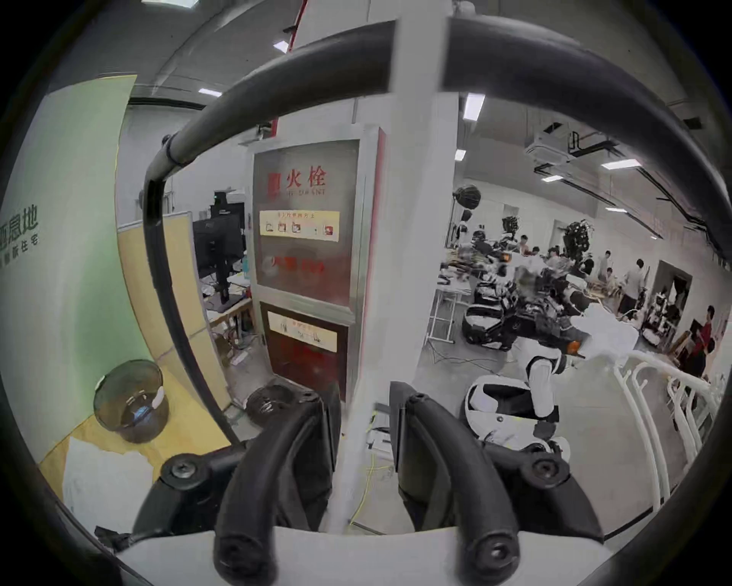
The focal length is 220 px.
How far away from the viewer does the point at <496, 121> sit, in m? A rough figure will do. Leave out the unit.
3.0
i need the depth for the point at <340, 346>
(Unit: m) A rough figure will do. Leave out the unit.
1.1
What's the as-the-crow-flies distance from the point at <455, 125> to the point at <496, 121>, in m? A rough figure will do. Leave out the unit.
4.4
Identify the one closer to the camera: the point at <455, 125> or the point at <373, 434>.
point at <455, 125>
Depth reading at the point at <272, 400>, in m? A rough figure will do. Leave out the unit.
1.2
